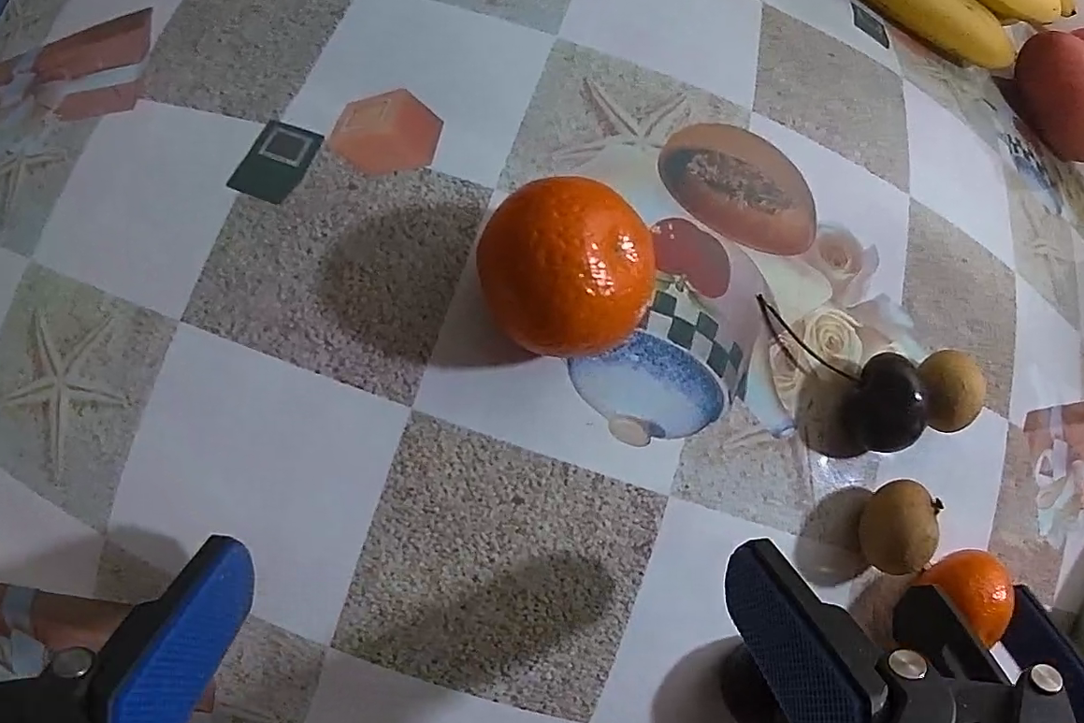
1. Asked which side of the orange located at (567, 252) the brown fruit located at (899, 517) is on, which answer would be a lie, left or right?
left
2. To carry the orange located at (567, 252) over to the brown fruit located at (899, 517), should the arm head toward the left side of the frame?
no
3. To crop the brown fruit located at (899, 517) out of the photo while keeping the orange located at (567, 252), which edge should you trim from: bottom or top?
bottom
